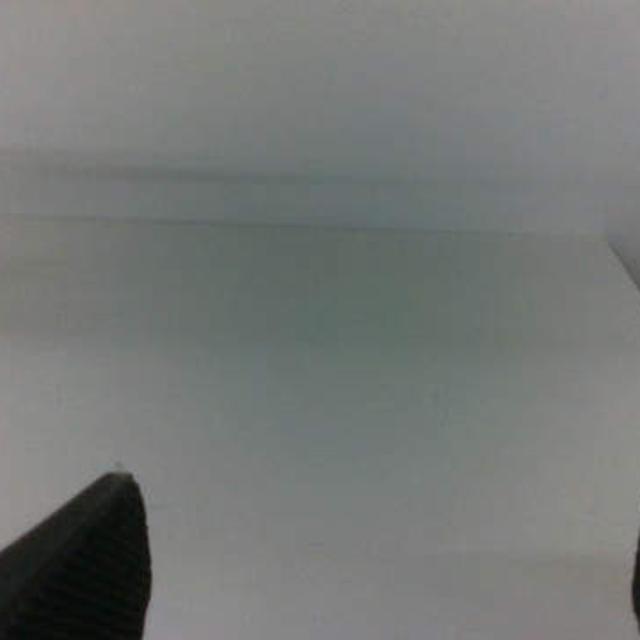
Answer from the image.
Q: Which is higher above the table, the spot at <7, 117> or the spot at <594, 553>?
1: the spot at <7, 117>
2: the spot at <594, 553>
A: 1
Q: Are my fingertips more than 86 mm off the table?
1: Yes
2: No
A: 1
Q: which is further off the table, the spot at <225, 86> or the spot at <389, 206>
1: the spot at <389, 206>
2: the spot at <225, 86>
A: 2
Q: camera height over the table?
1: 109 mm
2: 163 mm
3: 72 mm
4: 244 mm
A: 4
